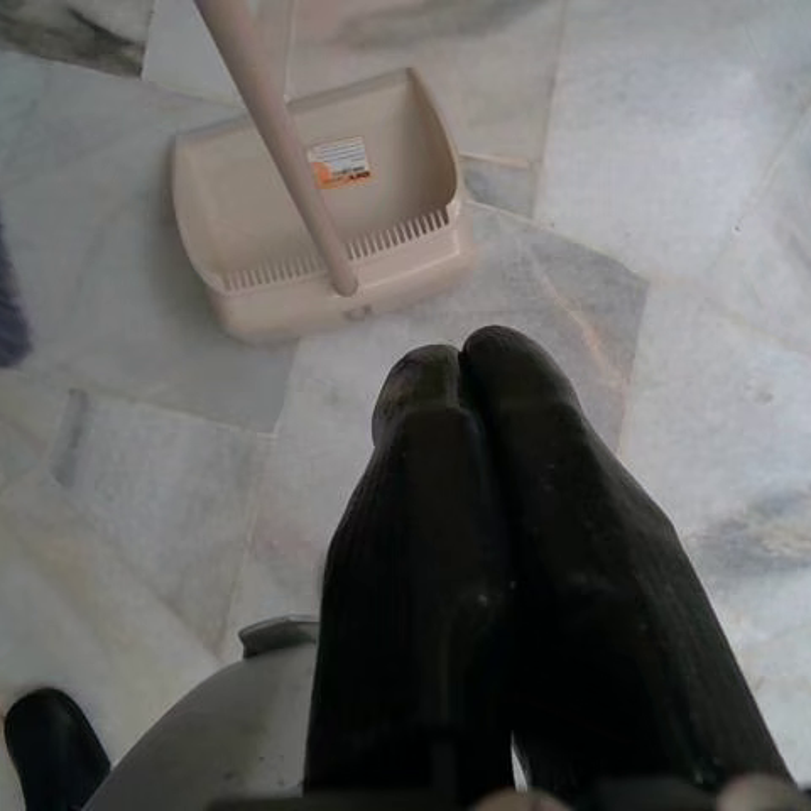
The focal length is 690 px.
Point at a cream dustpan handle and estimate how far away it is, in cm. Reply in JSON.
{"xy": [240, 63], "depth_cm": 27.9}
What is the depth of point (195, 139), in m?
0.673
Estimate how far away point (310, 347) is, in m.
0.659
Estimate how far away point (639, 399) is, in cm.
65.8
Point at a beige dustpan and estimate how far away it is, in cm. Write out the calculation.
Pixel: (357, 169)
Opposite edges: (172, 180), (447, 134)
Apparent span = sqrt((447 - 172)^2 + (180 - 134)^2) = 279 px
Real span: about 25.7 cm
Depth = focal length * real span / apparent span = 690 * 25.7 / 279 = 63.6 cm
